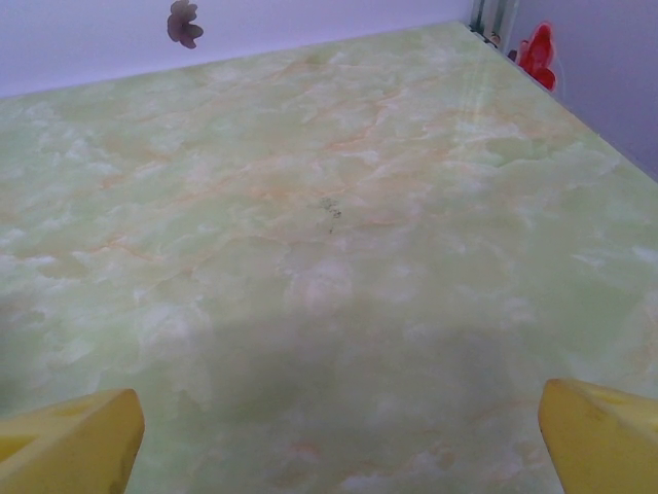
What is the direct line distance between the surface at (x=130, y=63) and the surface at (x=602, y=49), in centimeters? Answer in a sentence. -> I get 42.6 cm.
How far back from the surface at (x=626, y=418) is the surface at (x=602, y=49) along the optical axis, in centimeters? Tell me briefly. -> by 25.4 cm
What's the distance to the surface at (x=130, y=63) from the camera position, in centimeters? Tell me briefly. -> Approximately 39.0 cm.
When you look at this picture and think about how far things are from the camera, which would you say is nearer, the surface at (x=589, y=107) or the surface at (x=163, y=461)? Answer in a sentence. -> The surface at (x=163, y=461) is nearer.
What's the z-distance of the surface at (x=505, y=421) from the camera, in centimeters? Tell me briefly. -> About 15.0 cm from the camera.
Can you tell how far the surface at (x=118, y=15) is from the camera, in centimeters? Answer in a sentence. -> I'd say 36.0 cm.
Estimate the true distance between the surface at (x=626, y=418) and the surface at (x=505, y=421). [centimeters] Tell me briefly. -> Roughly 8.9 cm in a straight line.
